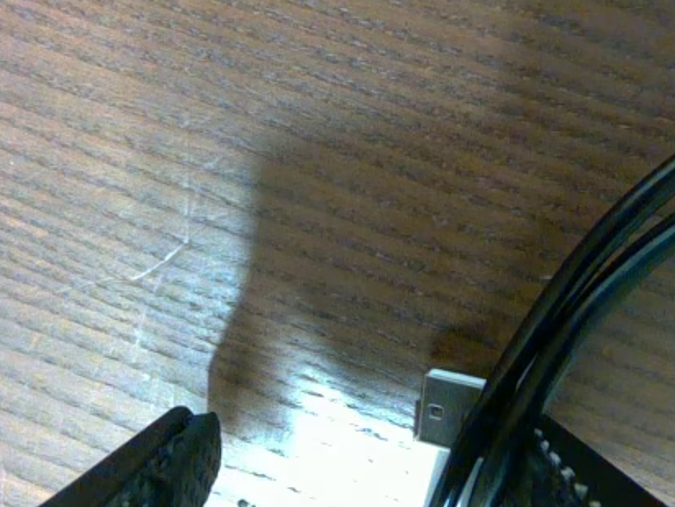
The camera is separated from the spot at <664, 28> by eight centimetres.
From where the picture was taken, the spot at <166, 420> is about nine centimetres away.
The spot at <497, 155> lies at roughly eight centimetres from the camera.
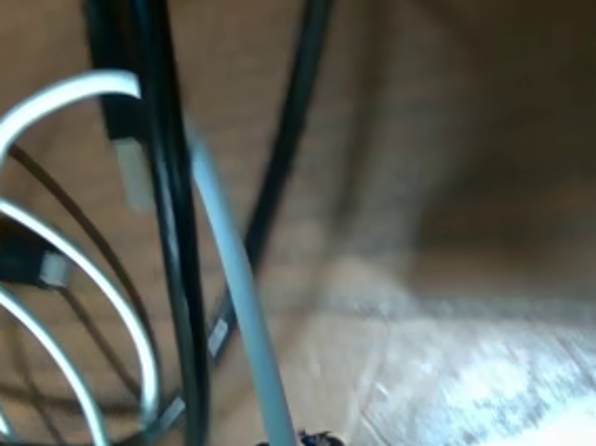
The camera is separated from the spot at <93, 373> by sixteen centimetres.
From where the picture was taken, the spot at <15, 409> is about eighteen centimetres away.
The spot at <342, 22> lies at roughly twelve centimetres from the camera.
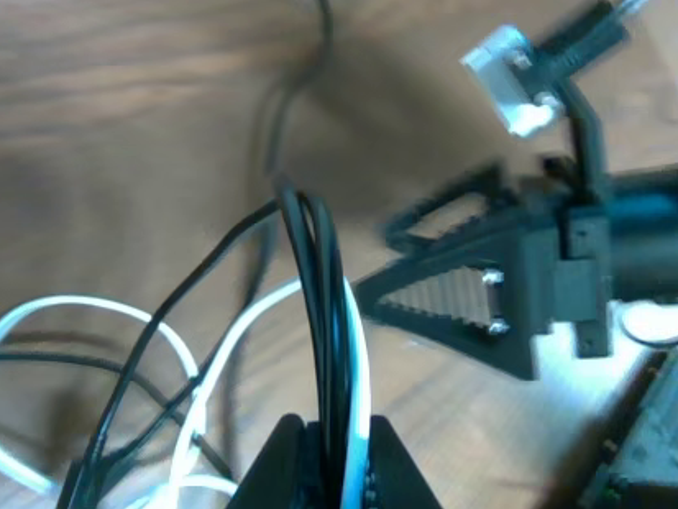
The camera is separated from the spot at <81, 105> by thirty centimetres.
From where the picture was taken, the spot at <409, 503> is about six centimetres away.
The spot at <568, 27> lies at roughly twenty centimetres from the camera.
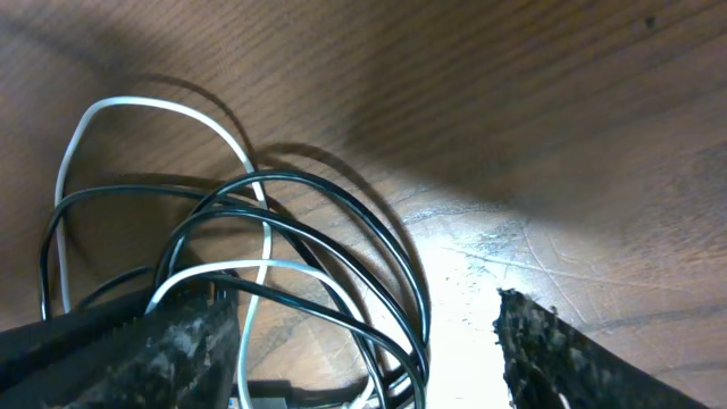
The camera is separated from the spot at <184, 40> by sixteen centimetres.
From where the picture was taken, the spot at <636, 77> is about twelve centimetres away.
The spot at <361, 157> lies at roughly fifteen centimetres from the camera.
